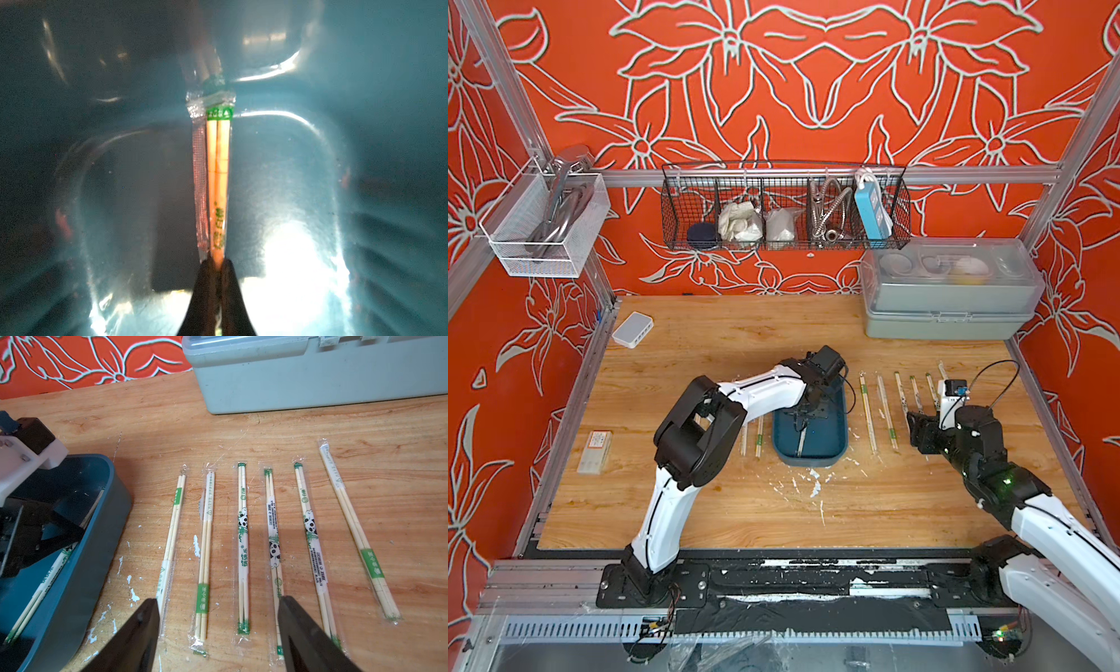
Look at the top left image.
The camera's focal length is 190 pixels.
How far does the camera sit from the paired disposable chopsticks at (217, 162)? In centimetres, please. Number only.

8.3

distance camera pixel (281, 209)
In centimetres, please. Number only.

9.2

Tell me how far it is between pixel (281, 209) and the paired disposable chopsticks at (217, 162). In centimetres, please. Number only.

3.8

